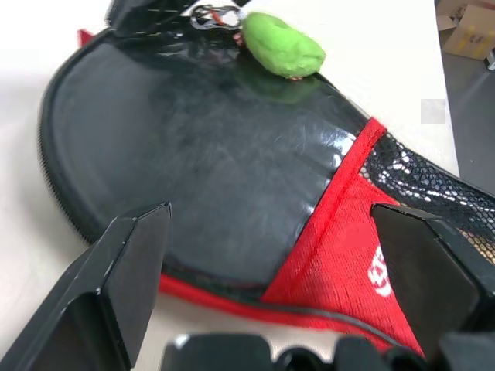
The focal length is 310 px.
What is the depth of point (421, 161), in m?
0.18
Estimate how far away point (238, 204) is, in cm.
14.3
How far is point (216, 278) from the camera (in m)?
0.12
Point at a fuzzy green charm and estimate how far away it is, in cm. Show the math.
Position in the image: (284, 50)
Edge pixels: (242, 24), (317, 71)
Size in pixels = sqrt((317 - 242)**2 + (71 - 24)**2) = 89 px
Real size ~ 5.9 cm
Distance from the camera = focal length * real size / size in pixels = 310 * 5.9 / 89 = 20.6 cm
